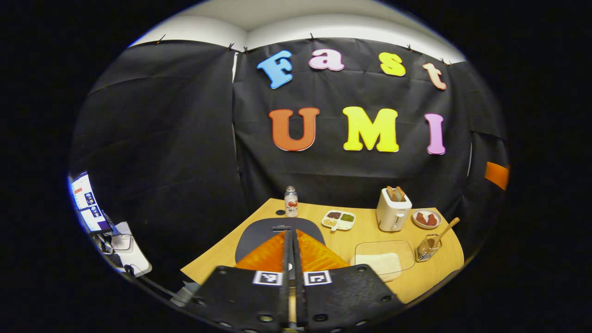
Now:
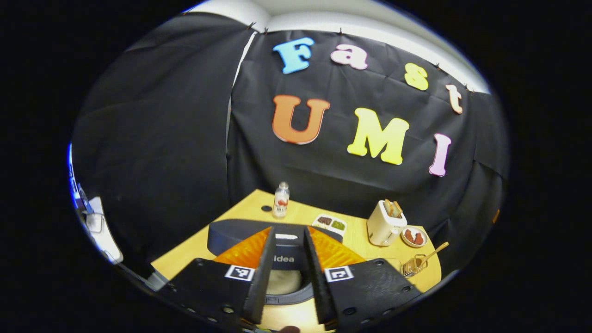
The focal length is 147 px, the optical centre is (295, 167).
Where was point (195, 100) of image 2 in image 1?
[199, 126]
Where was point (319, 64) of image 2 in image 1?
[301, 74]
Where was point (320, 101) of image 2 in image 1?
[310, 108]
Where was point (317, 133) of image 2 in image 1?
[313, 138]
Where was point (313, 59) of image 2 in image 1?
[295, 70]
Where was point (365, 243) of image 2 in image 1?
[375, 231]
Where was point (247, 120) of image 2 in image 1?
[250, 138]
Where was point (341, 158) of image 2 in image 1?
[340, 157]
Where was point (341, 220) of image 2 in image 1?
[350, 213]
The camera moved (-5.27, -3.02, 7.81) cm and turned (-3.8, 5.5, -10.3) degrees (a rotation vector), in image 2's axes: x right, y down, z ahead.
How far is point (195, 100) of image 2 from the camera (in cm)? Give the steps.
Same point in image 1: (199, 126)
Lens distortion: too large to triangulate
Depth by eye ≈ 57.1 cm
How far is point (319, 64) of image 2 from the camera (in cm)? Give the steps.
Same point in image 1: (301, 74)
Lens distortion: too large to triangulate
Depth by eye ≈ 66.7 cm
